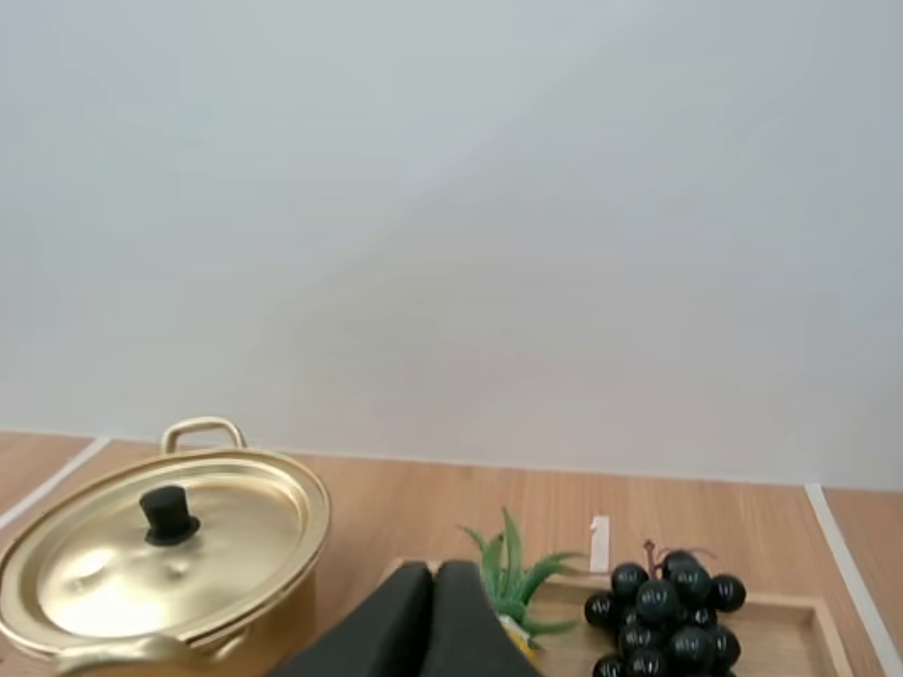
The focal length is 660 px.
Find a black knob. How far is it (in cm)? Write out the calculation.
Position in the image: (164, 506)
Edges: (159, 489), (177, 542)
Span in pixels = √((177 - 159)² + (542 - 489)²) = 56 px
Actual span ≈ 3.0 cm
Distance from the camera = focal length × actual span / span in pixels = 660 × 3.0 / 56 = 35.4 cm
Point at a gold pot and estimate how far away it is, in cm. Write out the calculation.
Position in the image: (160, 587)
Edges: (51, 663), (320, 481)
Span in pixels = √((320 - 51)² + (663 - 481)²) = 325 px
Actual span ≈ 16.4 cm
Distance from the camera = focal length × actual span / span in pixels = 660 × 16.4 / 325 = 33.3 cm
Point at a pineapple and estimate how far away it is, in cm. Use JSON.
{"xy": [512, 584], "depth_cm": 34.4}
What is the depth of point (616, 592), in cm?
35.4
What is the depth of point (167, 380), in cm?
55.5
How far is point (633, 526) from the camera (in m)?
0.477
